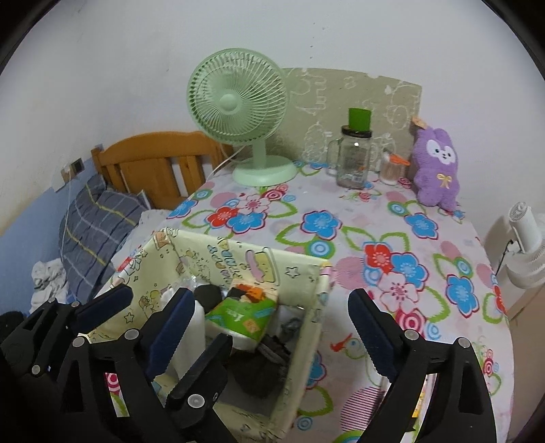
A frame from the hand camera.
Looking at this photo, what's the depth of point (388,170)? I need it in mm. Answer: 457 mm or so.
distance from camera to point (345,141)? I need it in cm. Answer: Depth: 40.2 cm.
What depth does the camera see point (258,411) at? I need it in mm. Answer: Point (258,411) sits about 148 mm away.
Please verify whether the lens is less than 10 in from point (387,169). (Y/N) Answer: N
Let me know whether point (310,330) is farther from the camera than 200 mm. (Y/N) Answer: N
